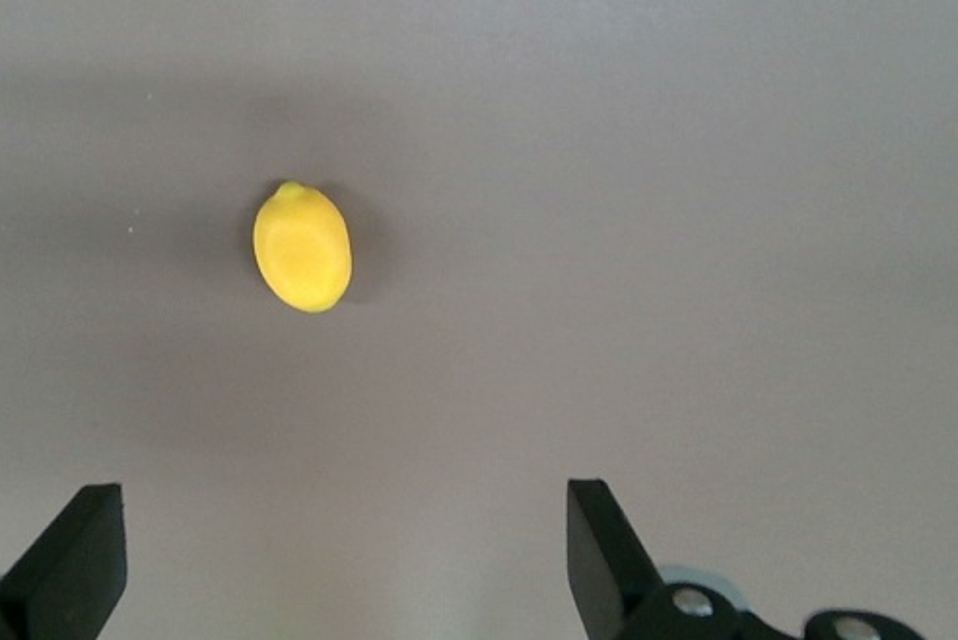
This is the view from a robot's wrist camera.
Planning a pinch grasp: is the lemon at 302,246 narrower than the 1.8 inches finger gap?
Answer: No.
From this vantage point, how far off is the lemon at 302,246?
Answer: About 48.9 centimetres.
